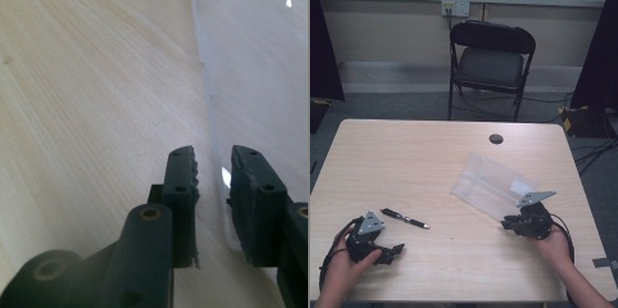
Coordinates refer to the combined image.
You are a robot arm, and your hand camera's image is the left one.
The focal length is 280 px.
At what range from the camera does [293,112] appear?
0.120 m

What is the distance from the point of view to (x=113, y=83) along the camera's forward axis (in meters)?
0.152

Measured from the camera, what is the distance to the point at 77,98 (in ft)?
0.499

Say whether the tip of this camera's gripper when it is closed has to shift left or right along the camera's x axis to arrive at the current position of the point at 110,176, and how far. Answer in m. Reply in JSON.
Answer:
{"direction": "left", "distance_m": 0.041}

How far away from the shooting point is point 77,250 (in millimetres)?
116

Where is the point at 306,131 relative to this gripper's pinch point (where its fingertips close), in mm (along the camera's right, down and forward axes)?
(44, -18, 5)

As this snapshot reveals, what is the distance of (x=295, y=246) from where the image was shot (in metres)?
0.060

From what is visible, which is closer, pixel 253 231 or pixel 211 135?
pixel 253 231

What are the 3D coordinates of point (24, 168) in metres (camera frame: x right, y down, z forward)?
(-0.060, 0.007, 0.140)

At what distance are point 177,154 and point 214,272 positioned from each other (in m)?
0.046

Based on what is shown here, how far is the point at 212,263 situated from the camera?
0.102 m

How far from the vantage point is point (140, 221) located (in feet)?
0.224

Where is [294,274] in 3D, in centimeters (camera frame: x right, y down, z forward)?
(3.4, 2.9, 6.3)

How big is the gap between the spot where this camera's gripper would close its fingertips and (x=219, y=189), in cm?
0.8

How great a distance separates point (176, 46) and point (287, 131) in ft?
0.251

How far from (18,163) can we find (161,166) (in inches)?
2.76

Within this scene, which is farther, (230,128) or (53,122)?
(53,122)

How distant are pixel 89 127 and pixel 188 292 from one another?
0.287 ft

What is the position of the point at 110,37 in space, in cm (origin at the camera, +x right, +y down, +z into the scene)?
(-2.5, -6.8, 16.8)

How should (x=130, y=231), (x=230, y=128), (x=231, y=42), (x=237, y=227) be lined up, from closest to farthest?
(x=130, y=231)
(x=237, y=227)
(x=230, y=128)
(x=231, y=42)

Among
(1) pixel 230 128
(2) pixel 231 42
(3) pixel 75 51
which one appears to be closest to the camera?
(1) pixel 230 128

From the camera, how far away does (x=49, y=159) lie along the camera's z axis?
139 millimetres

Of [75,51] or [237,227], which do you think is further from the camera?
[75,51]

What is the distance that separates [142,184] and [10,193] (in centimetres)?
6.2

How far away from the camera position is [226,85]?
135 millimetres

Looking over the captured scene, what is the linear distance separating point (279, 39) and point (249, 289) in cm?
12.2

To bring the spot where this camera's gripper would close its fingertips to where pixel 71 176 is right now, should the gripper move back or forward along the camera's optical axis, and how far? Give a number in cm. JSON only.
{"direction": "forward", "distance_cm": 2.2}
